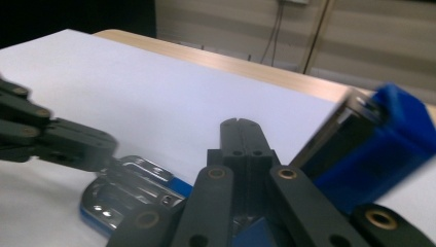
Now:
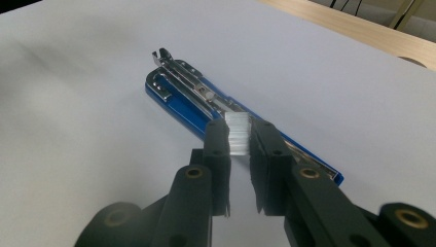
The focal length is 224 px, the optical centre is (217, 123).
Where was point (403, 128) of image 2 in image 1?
[424, 193]
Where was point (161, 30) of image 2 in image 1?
[93, 111]
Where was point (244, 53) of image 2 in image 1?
[212, 128]
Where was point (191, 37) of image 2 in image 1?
[138, 116]
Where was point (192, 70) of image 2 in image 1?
[156, 170]
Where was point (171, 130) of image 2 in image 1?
out of view
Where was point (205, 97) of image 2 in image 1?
hidden
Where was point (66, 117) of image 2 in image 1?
out of view
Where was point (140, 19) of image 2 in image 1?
[58, 99]
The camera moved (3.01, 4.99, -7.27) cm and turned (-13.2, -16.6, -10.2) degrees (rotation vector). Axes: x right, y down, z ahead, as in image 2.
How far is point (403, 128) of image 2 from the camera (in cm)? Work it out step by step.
In image 1: (424, 193)
Lens distortion: small
With the camera's turn undone = (424, 193) rotated by (13.2, 16.6, 10.2) degrees = (546, 208)
Disparity in x = 546 - 403 = 143 px
Pixels from centre = 546 - 217 = 329 px
Depth = (focal length × move right - pixels from centre × move ahead) / disparity = (224 × 3.01 - 329 × (-7.27)) / 143 = (674.24 - (-2391.83)) / 143 = 3066.07 / 143 = 21.4 cm
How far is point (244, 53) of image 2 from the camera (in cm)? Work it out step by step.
In image 1: (212, 128)
Lens distortion: small
With the camera's turn undone = (212, 128) rotated by (13.2, 16.6, 10.2) degrees = (283, 80)
Disparity in x = 283 - 244 = 39 px
Pixels from centre = 283 - 217 = 66 px
Depth = (focal length × move right - pixels from centre × move ahead) / disparity = (224 × 3.01 - 66 × (-7.27)) / 39 = (674.24 - (-479.82)) / 39 = 1154.06 / 39 = 29.6 cm
